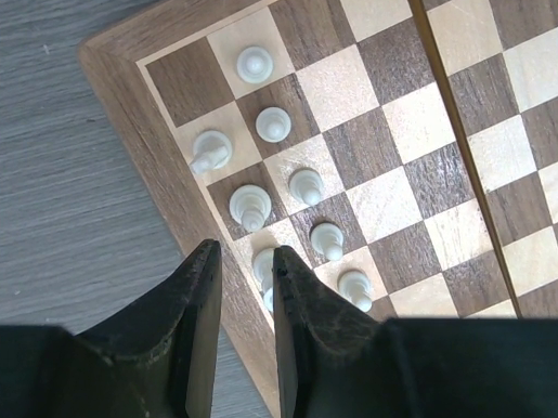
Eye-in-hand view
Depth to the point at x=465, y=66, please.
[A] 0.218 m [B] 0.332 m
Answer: [A]
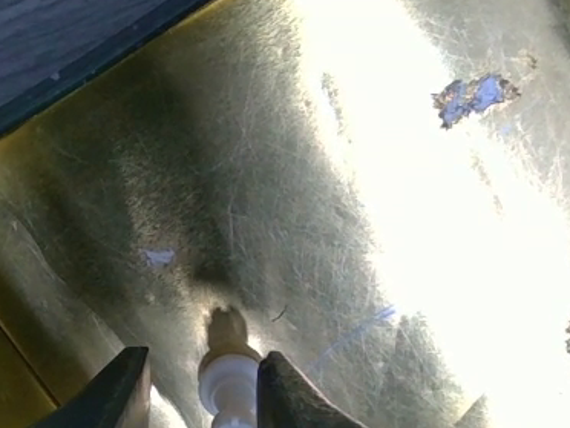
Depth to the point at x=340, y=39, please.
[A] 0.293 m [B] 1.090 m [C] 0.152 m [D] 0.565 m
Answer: [C]
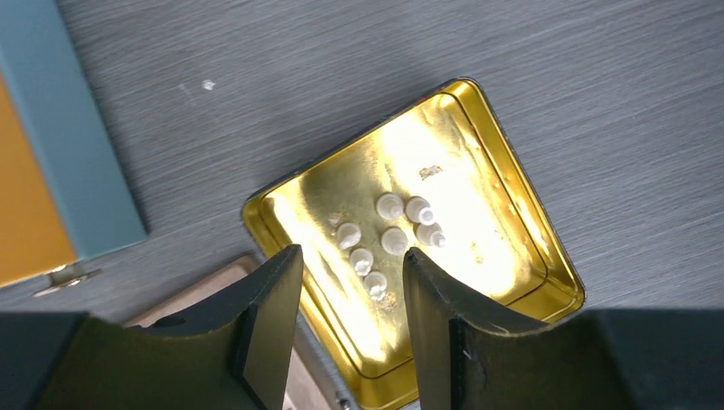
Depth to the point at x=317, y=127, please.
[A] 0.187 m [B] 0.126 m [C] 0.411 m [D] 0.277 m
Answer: [D]
